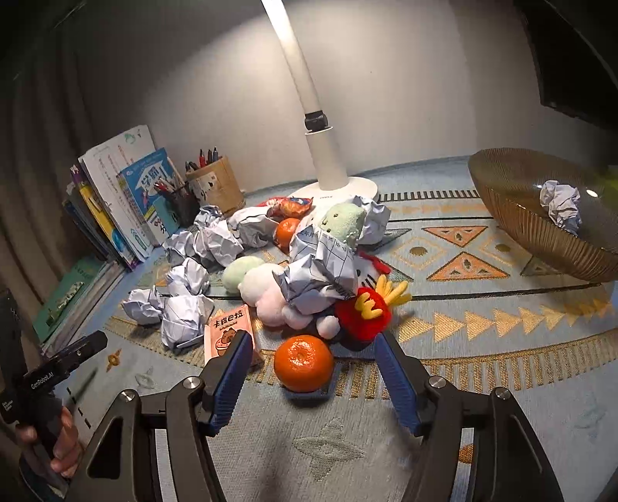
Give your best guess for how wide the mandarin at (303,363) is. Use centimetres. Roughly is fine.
4 centimetres.
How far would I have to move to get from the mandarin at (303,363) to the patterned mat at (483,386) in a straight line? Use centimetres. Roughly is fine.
12 centimetres.
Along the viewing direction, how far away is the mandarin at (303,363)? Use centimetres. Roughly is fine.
14 centimetres.
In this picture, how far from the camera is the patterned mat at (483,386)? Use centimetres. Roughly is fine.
11 centimetres.
